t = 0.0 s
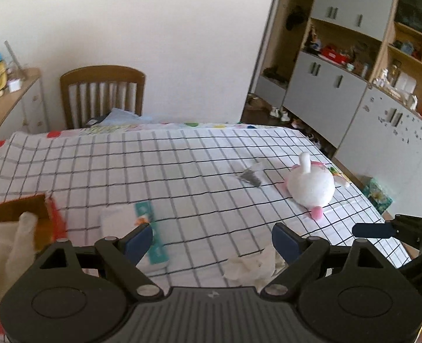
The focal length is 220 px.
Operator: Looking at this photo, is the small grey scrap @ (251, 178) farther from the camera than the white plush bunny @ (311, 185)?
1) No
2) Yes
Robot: 2
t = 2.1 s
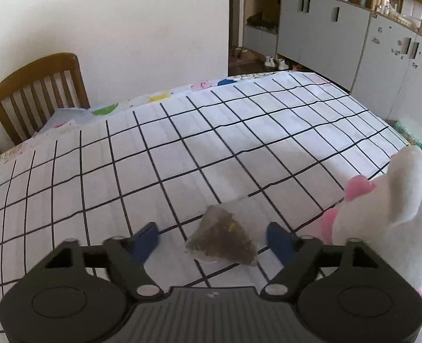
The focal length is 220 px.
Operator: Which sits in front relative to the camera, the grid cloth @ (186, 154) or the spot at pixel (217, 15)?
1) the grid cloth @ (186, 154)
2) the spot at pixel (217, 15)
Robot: 1
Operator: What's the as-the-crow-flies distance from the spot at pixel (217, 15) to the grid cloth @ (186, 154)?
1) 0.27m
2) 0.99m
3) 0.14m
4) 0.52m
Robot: 2
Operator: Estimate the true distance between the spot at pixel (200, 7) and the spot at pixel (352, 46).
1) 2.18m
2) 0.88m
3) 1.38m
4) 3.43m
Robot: 3
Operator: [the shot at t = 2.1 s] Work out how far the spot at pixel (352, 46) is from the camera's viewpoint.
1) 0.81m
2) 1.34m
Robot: 2
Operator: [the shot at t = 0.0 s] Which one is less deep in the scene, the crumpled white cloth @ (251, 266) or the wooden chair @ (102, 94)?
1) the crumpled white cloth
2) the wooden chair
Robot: 1
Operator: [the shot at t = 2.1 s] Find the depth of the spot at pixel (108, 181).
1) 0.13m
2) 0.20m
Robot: 2
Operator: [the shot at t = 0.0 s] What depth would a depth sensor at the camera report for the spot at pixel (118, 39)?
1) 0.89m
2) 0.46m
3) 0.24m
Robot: 1
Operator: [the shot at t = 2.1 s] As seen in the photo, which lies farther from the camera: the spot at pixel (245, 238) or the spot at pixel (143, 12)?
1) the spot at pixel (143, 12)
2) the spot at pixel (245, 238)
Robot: 1
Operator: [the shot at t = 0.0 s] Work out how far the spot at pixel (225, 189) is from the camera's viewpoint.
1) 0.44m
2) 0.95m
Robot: 1
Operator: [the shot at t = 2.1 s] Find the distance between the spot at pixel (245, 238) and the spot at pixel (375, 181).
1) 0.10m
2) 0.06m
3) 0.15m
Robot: 1
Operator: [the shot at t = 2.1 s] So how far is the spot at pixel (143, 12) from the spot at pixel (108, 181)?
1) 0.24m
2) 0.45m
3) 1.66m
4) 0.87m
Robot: 4
